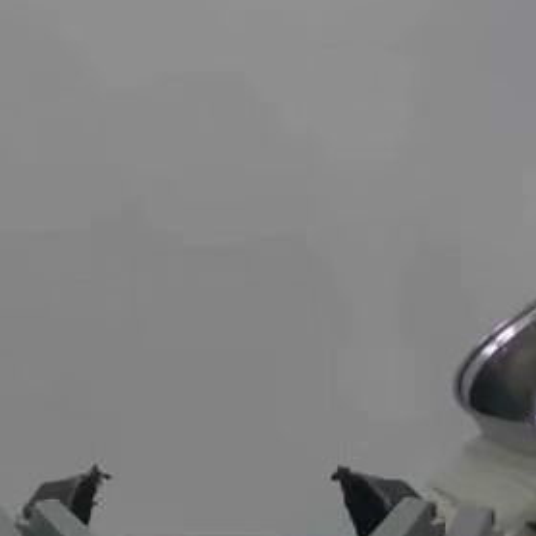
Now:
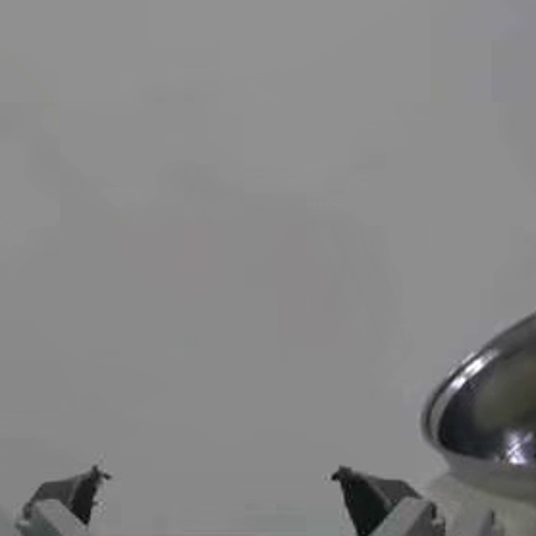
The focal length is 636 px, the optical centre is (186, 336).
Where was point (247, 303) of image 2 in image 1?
[279, 274]
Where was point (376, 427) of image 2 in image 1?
[406, 395]
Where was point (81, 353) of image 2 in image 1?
[117, 324]
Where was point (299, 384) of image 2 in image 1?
[330, 354]
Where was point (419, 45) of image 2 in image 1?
[453, 11]
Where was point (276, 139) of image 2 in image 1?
[308, 110]
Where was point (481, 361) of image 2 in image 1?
[513, 329]
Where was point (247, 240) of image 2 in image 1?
[279, 211]
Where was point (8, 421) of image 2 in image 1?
[46, 390]
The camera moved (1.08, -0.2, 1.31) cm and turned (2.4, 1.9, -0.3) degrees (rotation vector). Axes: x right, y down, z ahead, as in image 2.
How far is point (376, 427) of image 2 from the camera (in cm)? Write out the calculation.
Same point in image 1: (406, 395)
Lens distortion: small
Without the rotation = (406, 395) rotated by (-2.4, -1.9, 0.3) degrees = (383, 422)
Shift in x = 383 − 376 = 7 px, too small to triangulate
Depth ≈ 62.3 cm
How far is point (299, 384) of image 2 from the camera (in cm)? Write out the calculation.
Same point in image 1: (330, 354)
Lens distortion: small
Without the rotation = (330, 354) rotated by (-2.4, -1.9, 0.3) degrees = (308, 381)
Shift in x = 308 − 299 = 9 px, too small to triangulate
Depth ≈ 61.3 cm
